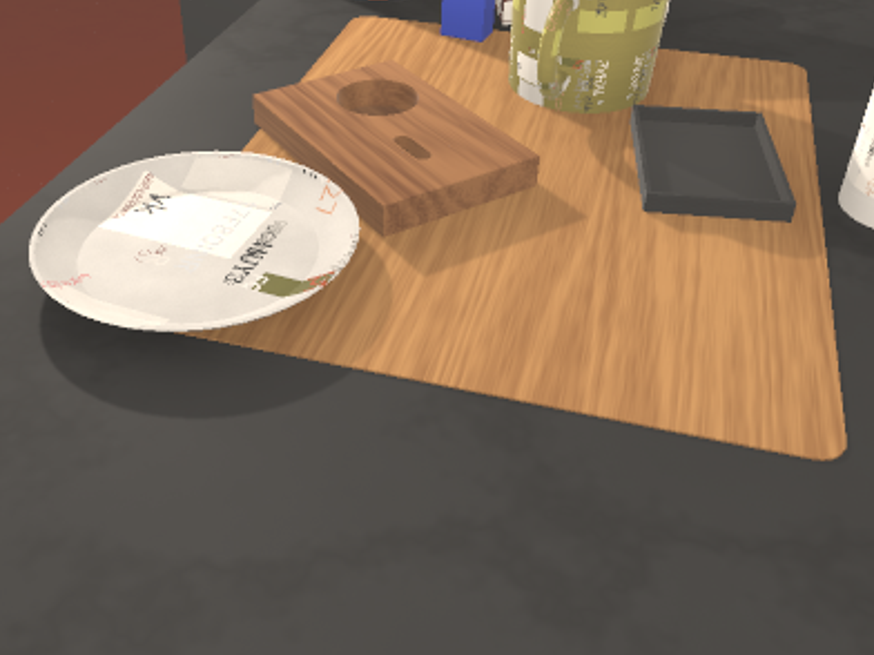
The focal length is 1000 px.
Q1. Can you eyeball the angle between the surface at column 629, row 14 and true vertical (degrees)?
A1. Roughly 2 deg.

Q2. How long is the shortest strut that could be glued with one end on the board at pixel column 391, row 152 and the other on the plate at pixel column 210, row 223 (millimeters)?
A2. Roughly 7 mm.

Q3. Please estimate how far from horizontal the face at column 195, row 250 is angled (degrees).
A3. Roughly 0 deg.

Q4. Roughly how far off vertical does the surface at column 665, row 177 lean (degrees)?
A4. Roughly 90 deg.

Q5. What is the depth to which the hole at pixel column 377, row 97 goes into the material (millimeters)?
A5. Roughly 16 mm.

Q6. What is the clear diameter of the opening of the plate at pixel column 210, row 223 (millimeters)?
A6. Roughly 143 mm.

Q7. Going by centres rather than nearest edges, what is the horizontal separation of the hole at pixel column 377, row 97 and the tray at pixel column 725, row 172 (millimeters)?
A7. Roughly 177 mm.

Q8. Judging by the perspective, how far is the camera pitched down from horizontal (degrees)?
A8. Roughly 38 deg.

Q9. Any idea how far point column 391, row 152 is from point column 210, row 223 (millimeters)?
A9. Roughly 98 mm.

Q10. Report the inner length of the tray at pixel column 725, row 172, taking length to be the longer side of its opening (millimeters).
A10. Roughly 93 mm.

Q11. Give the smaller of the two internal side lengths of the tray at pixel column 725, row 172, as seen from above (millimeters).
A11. Roughly 65 mm.

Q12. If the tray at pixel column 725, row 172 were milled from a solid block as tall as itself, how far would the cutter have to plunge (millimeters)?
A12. Roughly 8 mm.

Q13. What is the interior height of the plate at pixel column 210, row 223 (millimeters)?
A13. Roughly 11 mm.

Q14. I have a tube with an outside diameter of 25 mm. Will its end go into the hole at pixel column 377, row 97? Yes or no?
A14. Yes.

